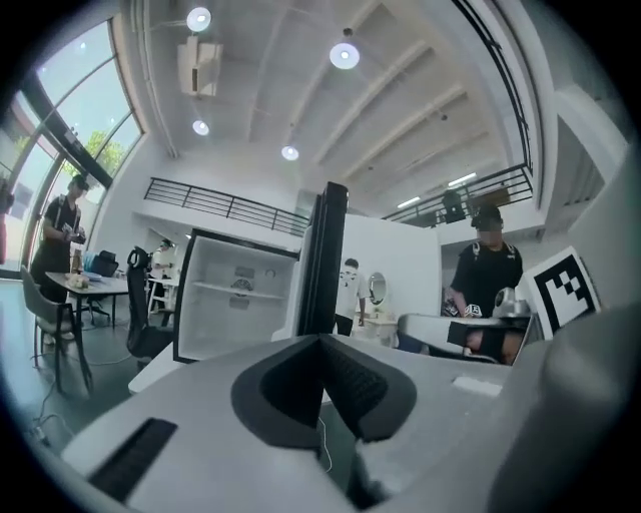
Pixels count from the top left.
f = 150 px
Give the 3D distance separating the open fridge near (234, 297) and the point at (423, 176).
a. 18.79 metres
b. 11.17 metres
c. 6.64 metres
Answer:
c
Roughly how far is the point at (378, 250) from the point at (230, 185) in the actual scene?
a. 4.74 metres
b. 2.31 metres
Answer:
a
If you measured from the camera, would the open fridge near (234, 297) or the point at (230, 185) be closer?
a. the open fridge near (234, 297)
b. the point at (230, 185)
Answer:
a
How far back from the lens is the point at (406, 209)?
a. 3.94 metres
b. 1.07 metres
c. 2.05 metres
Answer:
a
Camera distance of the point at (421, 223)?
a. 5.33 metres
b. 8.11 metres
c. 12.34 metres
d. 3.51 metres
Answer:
d
